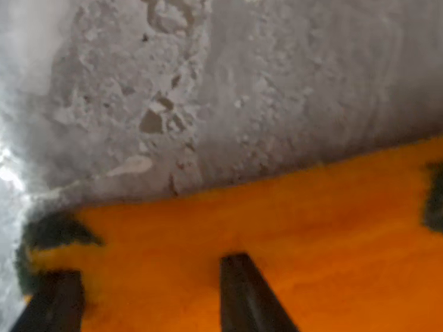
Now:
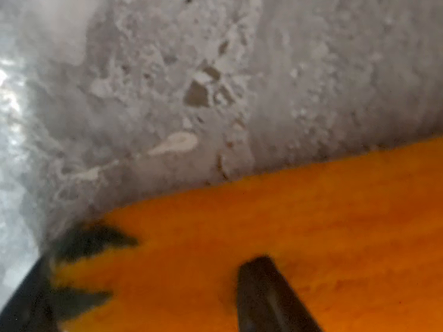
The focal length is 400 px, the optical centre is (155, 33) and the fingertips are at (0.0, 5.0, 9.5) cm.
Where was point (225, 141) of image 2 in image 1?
[177, 164]
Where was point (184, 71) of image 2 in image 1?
[141, 101]
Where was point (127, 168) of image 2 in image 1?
[87, 188]
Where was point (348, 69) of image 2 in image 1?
[284, 101]
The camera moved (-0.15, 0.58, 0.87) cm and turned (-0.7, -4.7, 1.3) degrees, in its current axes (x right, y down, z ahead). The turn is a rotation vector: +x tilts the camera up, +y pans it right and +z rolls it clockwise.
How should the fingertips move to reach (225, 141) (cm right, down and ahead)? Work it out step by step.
In image 1: (177, 164)
Lens distortion: small, but non-square pixels can throw off triangulation
Estimated depth ≈ 8.5 cm
Right of the camera = (x - centre x) · depth / focal length = (225 - 155) · 8.5 / 400 = 1.5 cm
Down from the camera = (y - centre y) · depth / focal length = (141 - 33) · 8.5 / 400 = 2.3 cm
Offset = (right, down, depth) - fingertips = (1.5, 2.3, 8.5) - (0.0, 5.0, 9.5) = (1.5, -2.7, -1.0) cm
Between the fingers? no
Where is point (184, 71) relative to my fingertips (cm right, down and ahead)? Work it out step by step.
In image 1: (141, 101)
Lens distortion: small, but non-square pixels can throw off triangulation
Estimated depth ≈ 7.9 cm
Right of the camera = (x - centre x) · depth / focal length = (184 - 155) · 7.9 / 400 = 0.6 cm
Down from the camera = (y - centre y) · depth / focal length = (71 - 33) · 7.9 / 400 = 0.8 cm
Offset = (right, down, depth) - fingertips = (0.6, 0.8, 7.9) - (0.0, 5.0, 9.5) = (0.6, -4.2, -1.6) cm
Between the fingers? no
